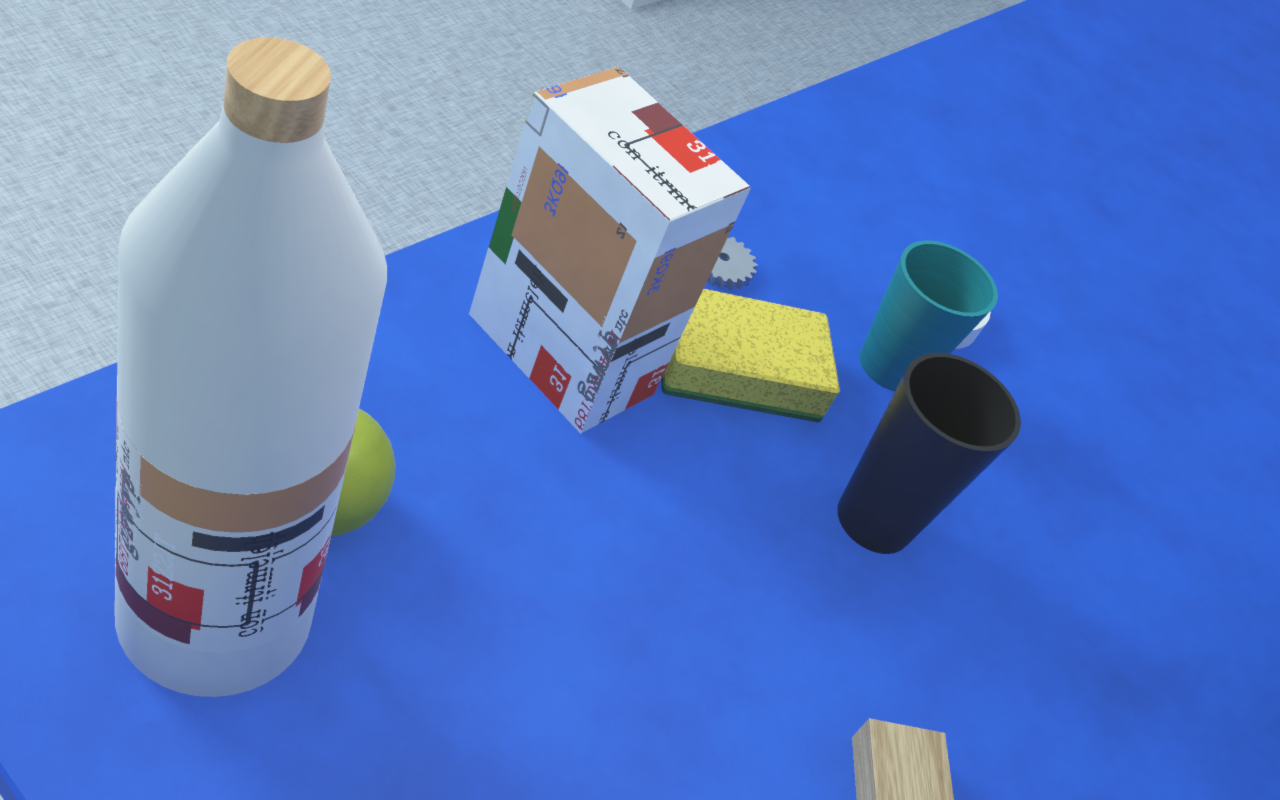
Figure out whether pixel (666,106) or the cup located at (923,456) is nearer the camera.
The cup located at (923,456)

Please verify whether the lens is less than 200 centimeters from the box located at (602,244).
Yes

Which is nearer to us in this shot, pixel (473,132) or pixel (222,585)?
Pixel (222,585)

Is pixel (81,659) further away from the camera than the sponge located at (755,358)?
No

